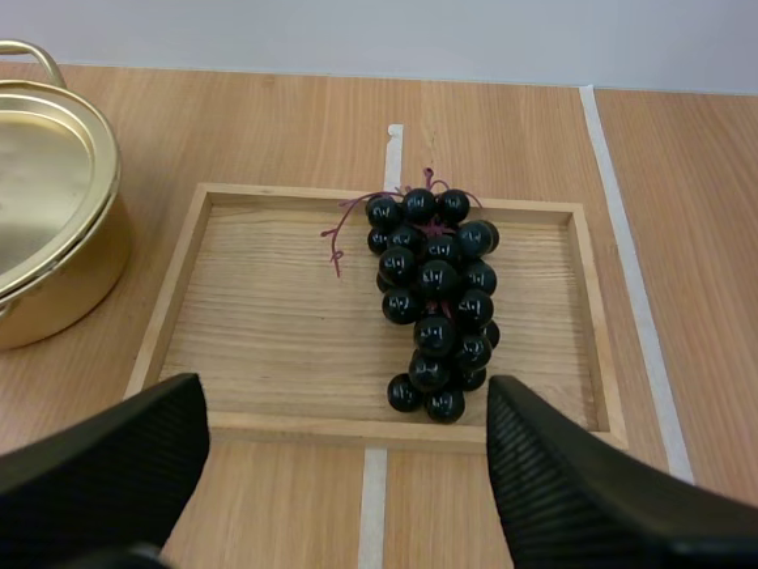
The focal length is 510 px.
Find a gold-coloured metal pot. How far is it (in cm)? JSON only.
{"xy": [55, 225], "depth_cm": 26.4}
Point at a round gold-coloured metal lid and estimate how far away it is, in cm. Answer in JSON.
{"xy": [50, 151], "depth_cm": 29.0}
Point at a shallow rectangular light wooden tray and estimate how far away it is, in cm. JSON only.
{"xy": [290, 345], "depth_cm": 29.6}
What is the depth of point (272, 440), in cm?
27.1
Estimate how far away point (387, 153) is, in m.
0.39
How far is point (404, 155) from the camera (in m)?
0.39
